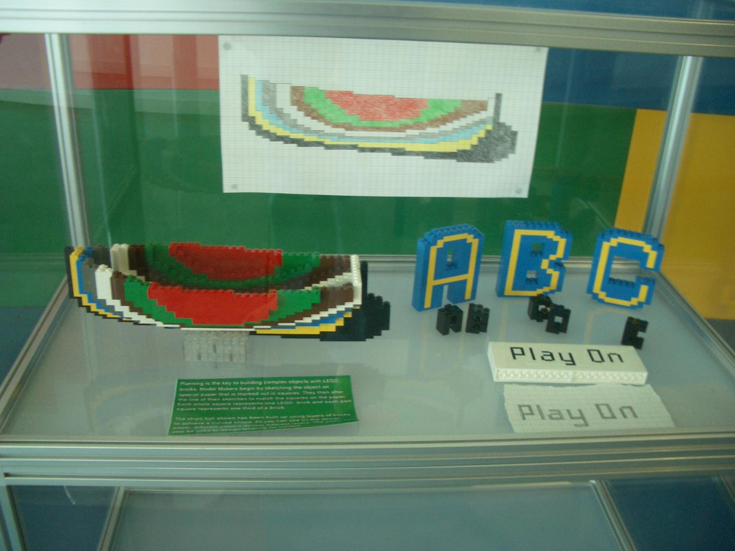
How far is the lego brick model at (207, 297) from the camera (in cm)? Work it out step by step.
Opposite edges: (68, 276), (389, 303)
Physical size ≈ 32.8 cm
Size in pixels = √((389 - 68)² + (303 - 276)²) = 322 px
Focal length ≈ 740 px
Distance from the camera = focal length · physical size / size in pixels = 740 · 32.8 / 322 = 75.4 cm
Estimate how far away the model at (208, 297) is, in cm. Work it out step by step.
Opposite edges: (68, 279), (390, 303)
Physical size ≈ 32.8 cm
Size in pixels = √((390 - 68)² + (303 - 279)²) = 323 px
Distance from the camera = focal length · physical size / size in pixels = 740 · 32.8 / 323 = 75.1 cm
